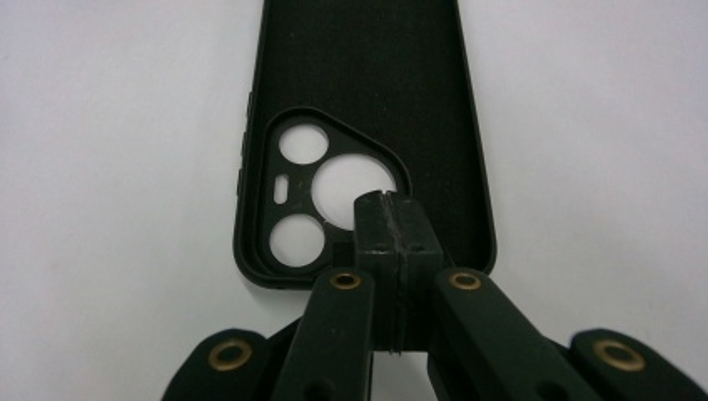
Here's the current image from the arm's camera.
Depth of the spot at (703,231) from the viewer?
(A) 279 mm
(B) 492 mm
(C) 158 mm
C
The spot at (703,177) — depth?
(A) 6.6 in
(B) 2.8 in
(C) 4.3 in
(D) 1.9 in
A
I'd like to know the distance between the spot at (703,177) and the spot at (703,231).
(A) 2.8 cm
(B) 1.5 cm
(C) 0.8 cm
A
